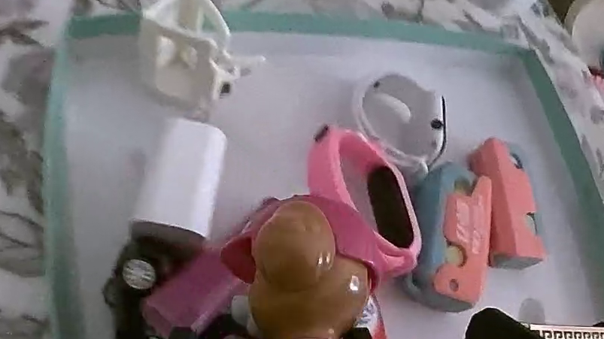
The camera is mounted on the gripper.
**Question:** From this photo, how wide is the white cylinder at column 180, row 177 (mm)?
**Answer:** 26mm

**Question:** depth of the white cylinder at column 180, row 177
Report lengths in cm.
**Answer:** 15.8cm

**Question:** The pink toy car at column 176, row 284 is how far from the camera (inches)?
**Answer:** 5.9in

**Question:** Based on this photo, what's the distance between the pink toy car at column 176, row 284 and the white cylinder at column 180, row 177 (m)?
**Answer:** 0.037m

